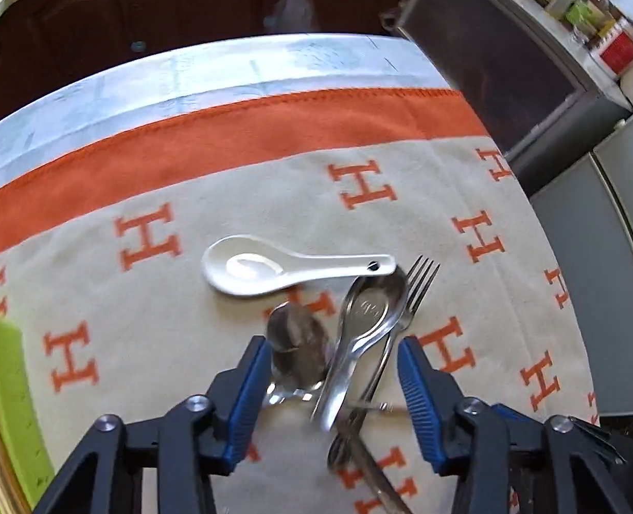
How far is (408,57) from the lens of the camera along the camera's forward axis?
35.4 centimetres

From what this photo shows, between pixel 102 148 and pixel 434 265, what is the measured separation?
0.30m

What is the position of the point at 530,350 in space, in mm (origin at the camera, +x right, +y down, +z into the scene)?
(192, 83, 228)

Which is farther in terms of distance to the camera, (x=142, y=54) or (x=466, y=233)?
(x=142, y=54)

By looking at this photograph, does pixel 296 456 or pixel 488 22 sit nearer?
pixel 296 456

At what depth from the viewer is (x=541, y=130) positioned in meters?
0.49

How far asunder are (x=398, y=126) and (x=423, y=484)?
1.034 feet

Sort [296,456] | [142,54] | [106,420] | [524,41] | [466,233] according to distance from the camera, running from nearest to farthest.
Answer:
1. [106,420]
2. [296,456]
3. [466,233]
4. [524,41]
5. [142,54]

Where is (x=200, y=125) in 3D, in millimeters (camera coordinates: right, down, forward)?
(-103, -116, 249)

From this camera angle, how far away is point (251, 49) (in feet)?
1.00

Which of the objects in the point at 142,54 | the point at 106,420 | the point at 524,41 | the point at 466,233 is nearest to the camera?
the point at 106,420

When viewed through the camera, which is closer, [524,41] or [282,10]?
[524,41]

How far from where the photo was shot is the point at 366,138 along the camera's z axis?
0.897ft

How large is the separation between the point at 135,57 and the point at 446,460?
0.97 m

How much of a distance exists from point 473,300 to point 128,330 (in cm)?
26.1

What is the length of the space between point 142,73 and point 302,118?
198 mm

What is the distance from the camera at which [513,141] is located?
0.57 meters

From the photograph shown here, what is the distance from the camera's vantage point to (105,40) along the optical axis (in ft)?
1.73

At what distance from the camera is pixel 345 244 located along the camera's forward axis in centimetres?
23.2

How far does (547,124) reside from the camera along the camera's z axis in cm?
46.7

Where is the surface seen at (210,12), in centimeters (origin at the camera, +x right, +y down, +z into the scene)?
(-28.1, -63.4, 60.5)

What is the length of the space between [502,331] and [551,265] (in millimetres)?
111

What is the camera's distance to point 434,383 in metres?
0.09
